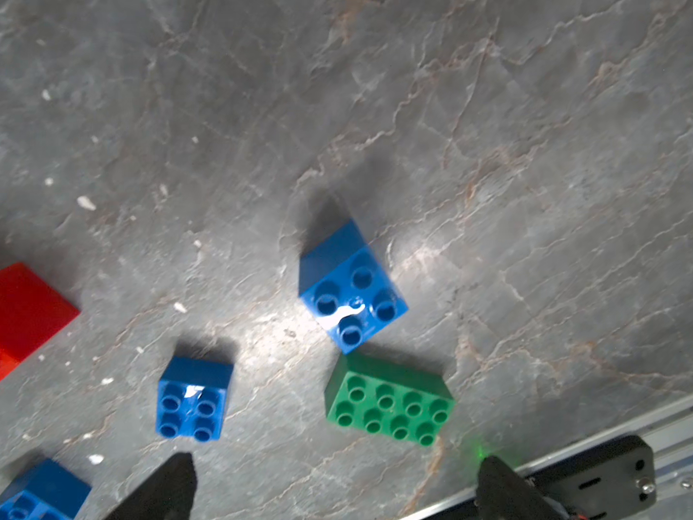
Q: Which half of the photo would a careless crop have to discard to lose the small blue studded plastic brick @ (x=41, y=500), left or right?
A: Left
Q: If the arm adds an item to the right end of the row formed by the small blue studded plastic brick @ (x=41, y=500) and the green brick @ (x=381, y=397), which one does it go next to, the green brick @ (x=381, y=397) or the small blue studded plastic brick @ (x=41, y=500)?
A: The green brick
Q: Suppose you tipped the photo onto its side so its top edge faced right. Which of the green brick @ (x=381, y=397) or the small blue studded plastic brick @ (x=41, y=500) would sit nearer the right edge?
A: The green brick
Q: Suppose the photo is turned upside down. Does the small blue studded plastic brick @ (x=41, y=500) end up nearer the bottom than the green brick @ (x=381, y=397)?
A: No
